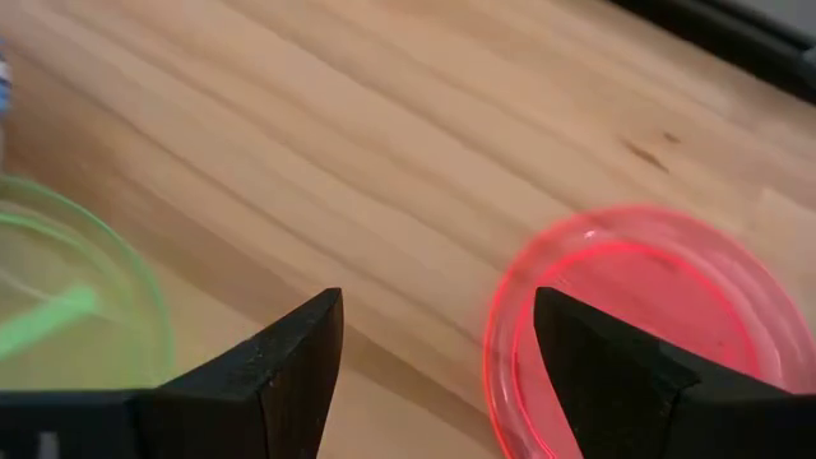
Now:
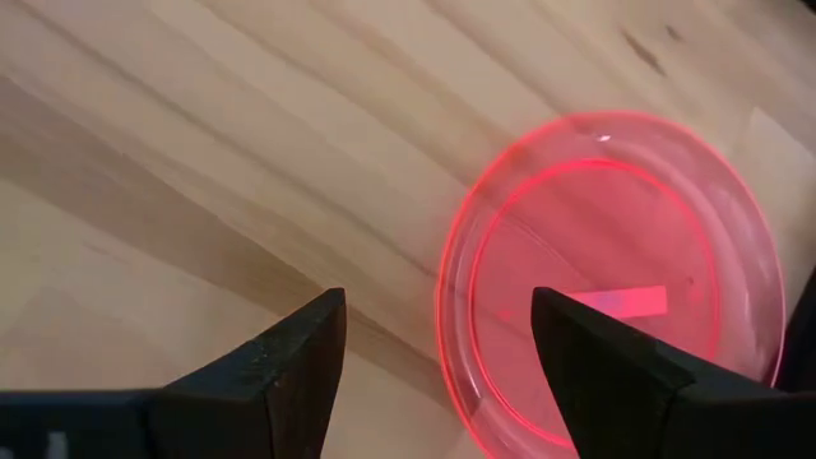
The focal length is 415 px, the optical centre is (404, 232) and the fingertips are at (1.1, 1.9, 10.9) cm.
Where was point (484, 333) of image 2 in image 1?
[529, 393]
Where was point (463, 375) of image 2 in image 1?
[511, 428]
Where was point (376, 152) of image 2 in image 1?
[428, 250]
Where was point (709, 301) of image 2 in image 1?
[742, 360]
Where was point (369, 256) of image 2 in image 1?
[430, 331]
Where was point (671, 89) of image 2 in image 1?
[675, 182]
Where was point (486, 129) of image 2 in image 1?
[512, 226]
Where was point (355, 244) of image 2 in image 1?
[418, 322]
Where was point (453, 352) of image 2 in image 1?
[500, 407]
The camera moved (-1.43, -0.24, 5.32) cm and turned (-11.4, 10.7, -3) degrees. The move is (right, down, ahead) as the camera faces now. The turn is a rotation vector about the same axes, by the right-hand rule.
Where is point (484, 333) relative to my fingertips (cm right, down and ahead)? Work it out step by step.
In image 1: (529, 393)
Lens distortion: small
Without the rotation = (529, 393) rotated by (11.4, -10.7, 3) degrees = (438, 303)
Disparity in x = 438 - 484 = -46 px
Pixels from centre = 438 - 404 = 34 px
Depth = (focal length * move right - pixels from centre * move ahead) / disparity = (415 * (-1.43) - 34 * 5.32) / (-46) = (-593.45 - 180.88) / (-46) = -774.33 / (-46) = 16.8 cm
Right of the camera = (x - centre x) * depth / focal length = (484 - 404) * 16.8 / 415 = 3.2 cm
Down from the camera = (y - centre y) * depth / focal length = (333 - 232) * 16.8 / 415 = 4.1 cm
Offset = (right, down, depth) - fingertips = (3.2, 4.1, 16.8) - (1.1, 1.9, 10.9) = (2.1, 2.2, 5.9) cm
Between the fingers? no
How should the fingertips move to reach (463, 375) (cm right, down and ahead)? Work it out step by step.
In image 1: (511, 428)
Lens distortion: small
Without the rotation = (511, 428) rotated by (11.4, -10.7, 3) degrees = (419, 334)
Disparity in x = 419 - 463 = -44 px
Pixels from centre = 419 - 404 = 15 px
Depth = (focal length * move right - pixels from centre * move ahead) / disparity = (415 * (-1.43) - 15 * 5.32) / (-44) = (-593.45 - 79.8) / (-44) = -673.25 / (-44) = 15.3 cm
Right of the camera = (x - centre x) * depth / focal length = (463 - 404) * 15.3 / 415 = 2.2 cm
Down from the camera = (y - centre y) * depth / focal length = (375 - 232) * 15.3 / 415 = 5.3 cm
Offset = (right, down, depth) - fingertips = (2.2, 5.3, 15.3) - (1.1, 1.9, 10.9) = (1.1, 3.4, 4.4) cm
Between the fingers? no
